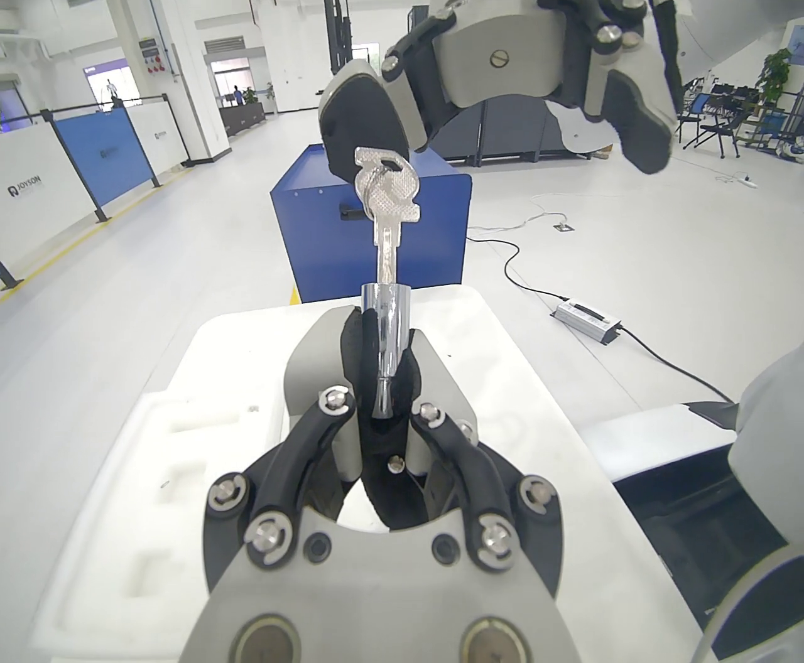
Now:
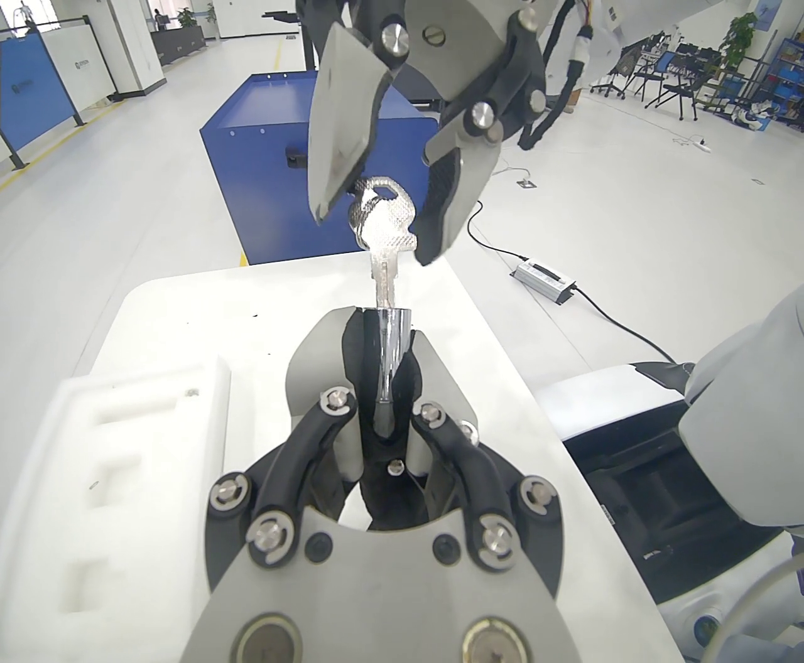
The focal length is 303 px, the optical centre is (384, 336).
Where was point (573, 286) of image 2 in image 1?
[618, 326]
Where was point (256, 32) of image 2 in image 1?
[309, 106]
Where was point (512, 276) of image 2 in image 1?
[552, 316]
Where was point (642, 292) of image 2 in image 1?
[696, 332]
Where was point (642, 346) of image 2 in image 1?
[697, 386]
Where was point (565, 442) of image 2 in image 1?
[615, 483]
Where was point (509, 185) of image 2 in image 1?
[545, 229]
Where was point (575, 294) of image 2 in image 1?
[621, 333]
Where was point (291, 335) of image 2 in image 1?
hidden
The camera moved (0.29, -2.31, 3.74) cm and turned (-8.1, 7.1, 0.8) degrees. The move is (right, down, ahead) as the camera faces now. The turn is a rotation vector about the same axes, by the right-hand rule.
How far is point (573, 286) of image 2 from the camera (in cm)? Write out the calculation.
In image 1: (618, 326)
Lens distortion: too large to triangulate
Depth by eye ≈ 139.8 cm
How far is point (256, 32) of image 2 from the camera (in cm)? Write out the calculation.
In image 1: (309, 106)
Lens distortion: too large to triangulate
Depth by eye ≈ 507.9 cm
